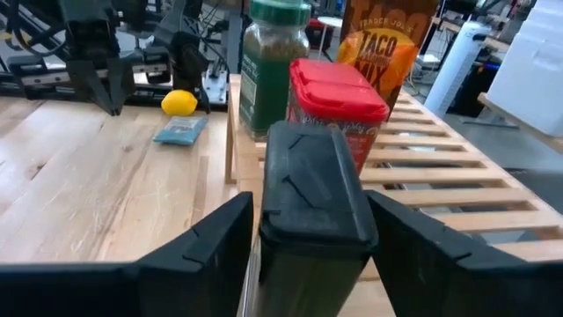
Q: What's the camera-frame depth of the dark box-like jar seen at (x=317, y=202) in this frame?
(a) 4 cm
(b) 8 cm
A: b
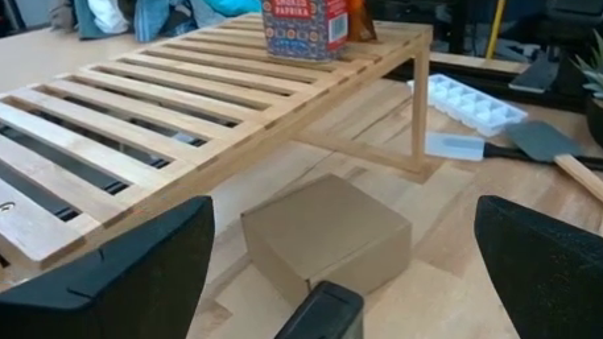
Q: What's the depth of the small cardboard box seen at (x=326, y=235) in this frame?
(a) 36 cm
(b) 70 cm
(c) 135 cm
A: a
